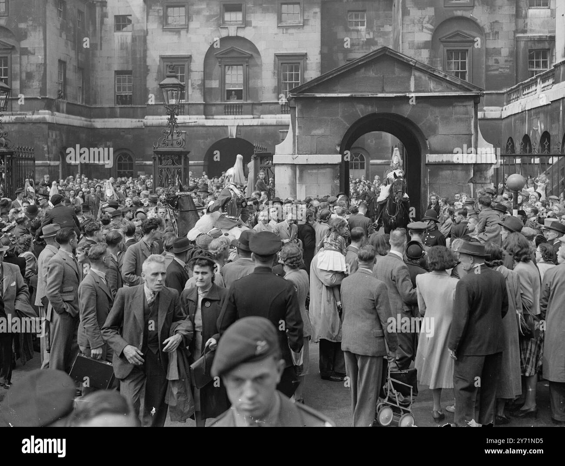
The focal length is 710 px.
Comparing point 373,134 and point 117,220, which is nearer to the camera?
point 117,220

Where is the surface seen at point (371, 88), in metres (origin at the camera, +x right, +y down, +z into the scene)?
(2.76, -4.48, 22.14)

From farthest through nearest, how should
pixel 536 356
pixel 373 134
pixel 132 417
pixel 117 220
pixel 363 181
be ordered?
pixel 373 134
pixel 363 181
pixel 117 220
pixel 536 356
pixel 132 417

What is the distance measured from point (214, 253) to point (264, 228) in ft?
12.9

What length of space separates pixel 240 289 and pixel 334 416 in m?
2.42

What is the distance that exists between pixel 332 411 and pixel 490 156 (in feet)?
51.2

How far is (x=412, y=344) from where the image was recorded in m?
8.99

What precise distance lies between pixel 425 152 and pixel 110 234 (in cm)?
1523

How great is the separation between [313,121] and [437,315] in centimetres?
1495

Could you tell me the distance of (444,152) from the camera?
22234 mm

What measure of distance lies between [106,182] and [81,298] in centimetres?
1695

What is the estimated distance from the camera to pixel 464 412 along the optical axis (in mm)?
7375

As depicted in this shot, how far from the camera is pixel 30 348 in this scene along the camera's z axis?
34.5 feet

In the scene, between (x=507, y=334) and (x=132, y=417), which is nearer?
(x=132, y=417)

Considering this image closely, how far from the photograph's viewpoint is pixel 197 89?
41.1 metres

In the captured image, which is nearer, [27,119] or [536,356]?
[536,356]

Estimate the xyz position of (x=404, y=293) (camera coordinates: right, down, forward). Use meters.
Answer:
(1.47, 0.72, 8.57)

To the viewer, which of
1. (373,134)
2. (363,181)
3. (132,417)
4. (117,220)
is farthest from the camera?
(373,134)

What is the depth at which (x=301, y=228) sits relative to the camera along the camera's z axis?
556 inches

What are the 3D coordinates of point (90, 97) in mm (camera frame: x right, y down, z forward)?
(-11561, -8157, 42938)

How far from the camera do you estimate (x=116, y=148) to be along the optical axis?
4272 cm

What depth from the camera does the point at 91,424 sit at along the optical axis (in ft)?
10.7

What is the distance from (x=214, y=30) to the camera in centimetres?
4094
